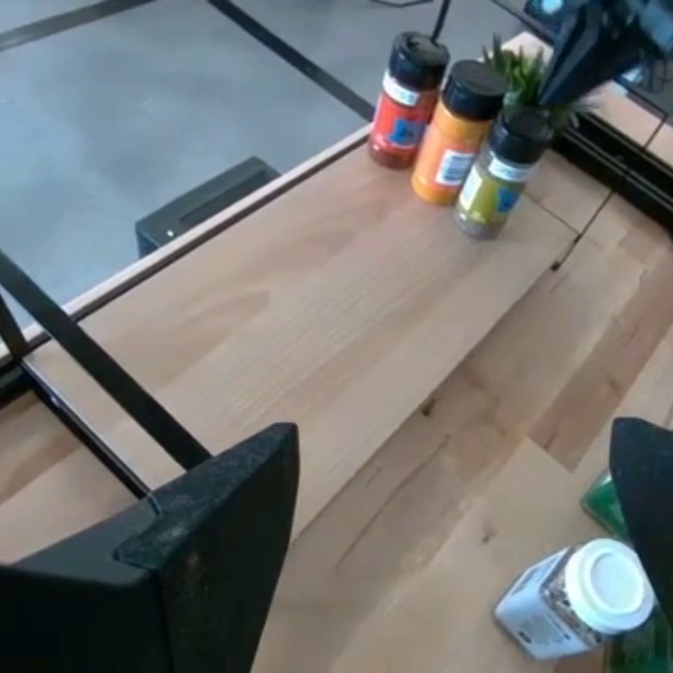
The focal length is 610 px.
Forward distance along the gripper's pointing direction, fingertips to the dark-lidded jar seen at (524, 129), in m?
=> 0.360 meters.
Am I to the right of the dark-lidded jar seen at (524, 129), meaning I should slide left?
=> No.
